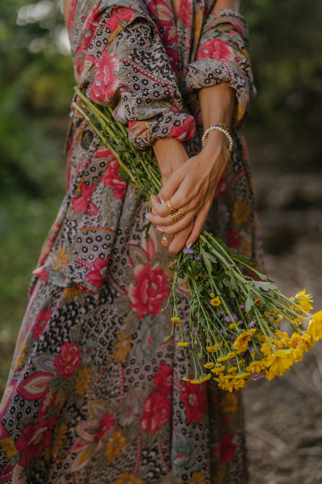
width of the pearl beaded bracelet @ <222, 130>? Give it in inches. -> 2.0
